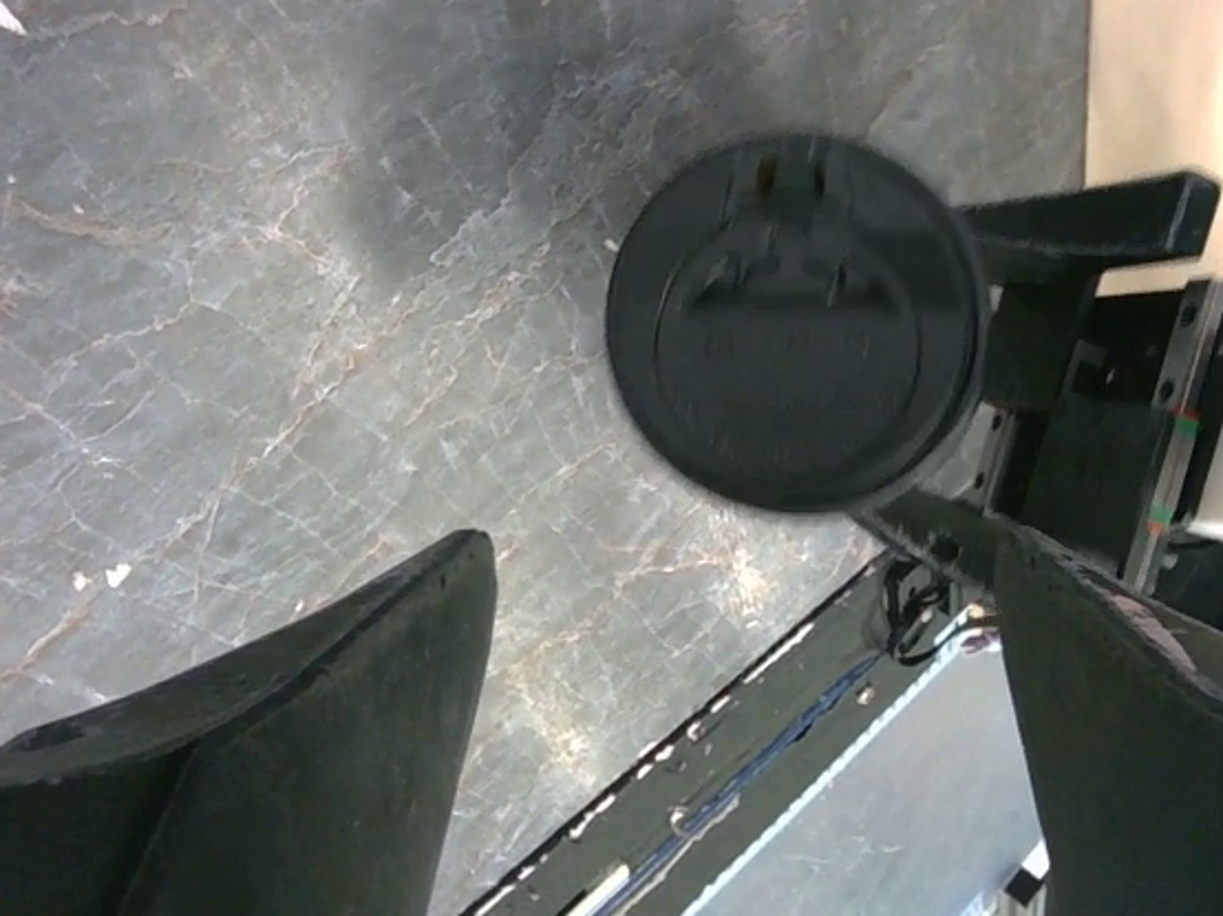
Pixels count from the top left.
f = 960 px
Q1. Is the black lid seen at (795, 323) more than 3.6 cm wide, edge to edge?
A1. Yes.

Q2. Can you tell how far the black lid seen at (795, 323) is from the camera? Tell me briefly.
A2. The depth of the black lid seen at (795, 323) is 20.9 cm.

